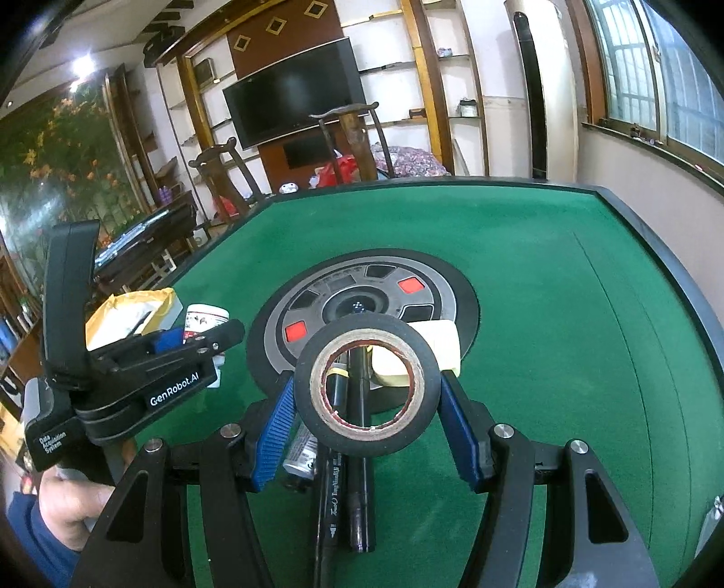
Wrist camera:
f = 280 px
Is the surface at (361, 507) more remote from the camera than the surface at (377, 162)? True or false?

False

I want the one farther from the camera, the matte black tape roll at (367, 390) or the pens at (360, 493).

matte black tape roll

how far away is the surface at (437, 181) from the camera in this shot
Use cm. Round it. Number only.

52

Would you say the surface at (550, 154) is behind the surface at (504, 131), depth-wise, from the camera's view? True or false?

False

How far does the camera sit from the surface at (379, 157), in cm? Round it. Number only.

152

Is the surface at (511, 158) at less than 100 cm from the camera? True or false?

False

